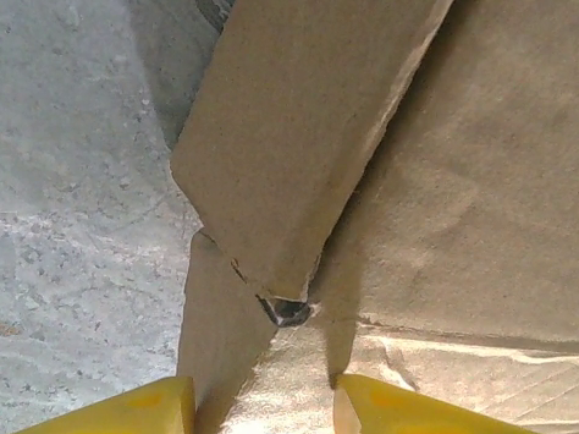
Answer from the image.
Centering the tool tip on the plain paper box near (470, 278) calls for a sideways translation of 4.2 centimeters right.
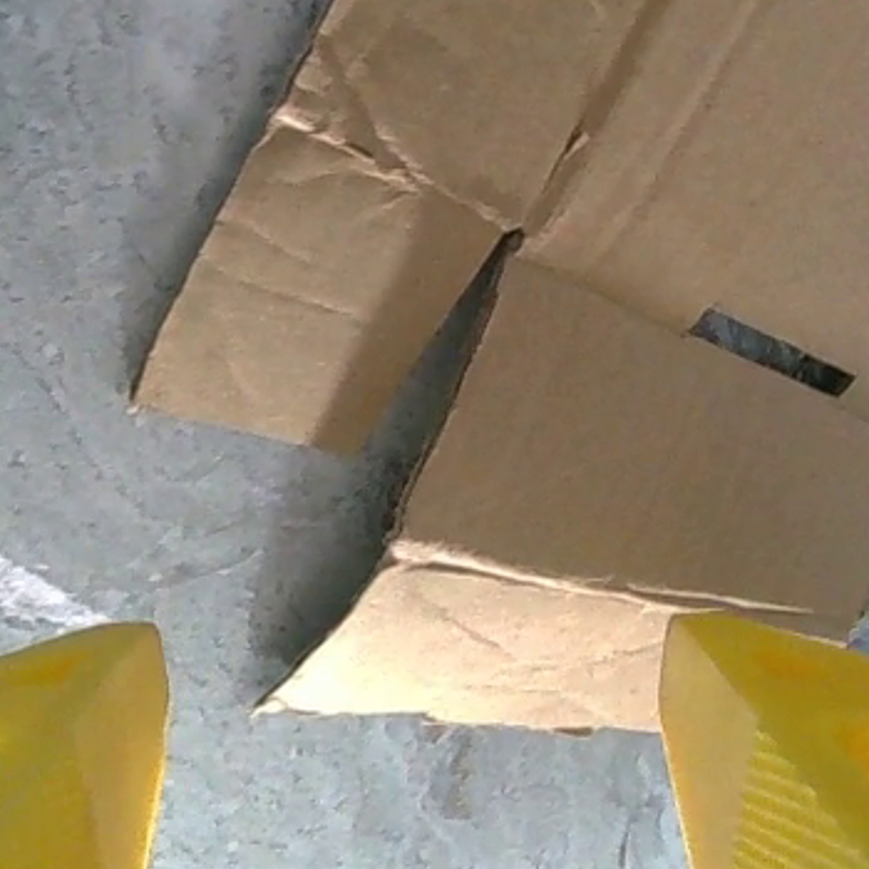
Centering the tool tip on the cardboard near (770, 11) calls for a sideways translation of 6.3 centimeters right.
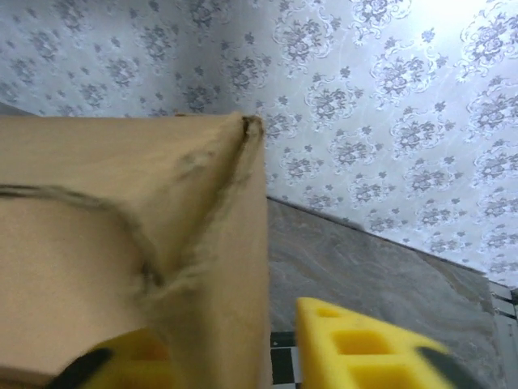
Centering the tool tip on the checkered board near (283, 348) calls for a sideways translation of 3.0 centimeters right.
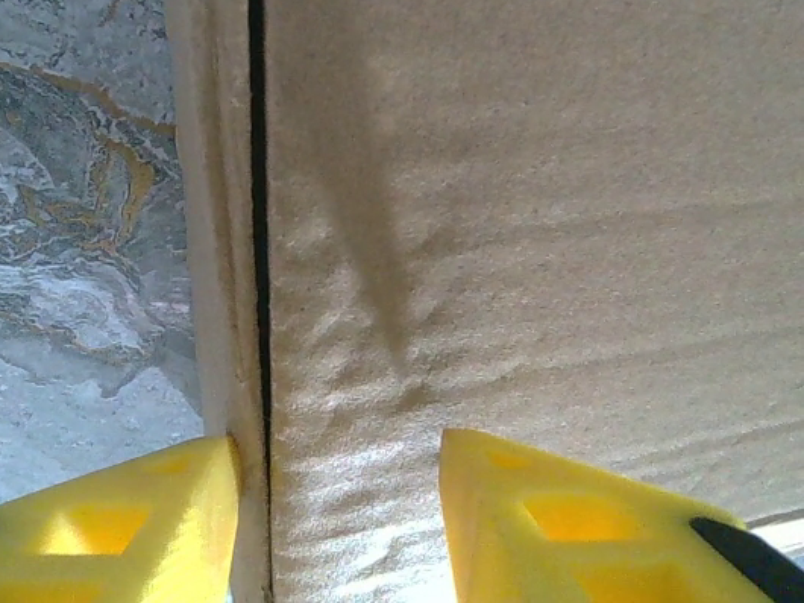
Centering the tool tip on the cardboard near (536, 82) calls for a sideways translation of 4.2 centimeters right.
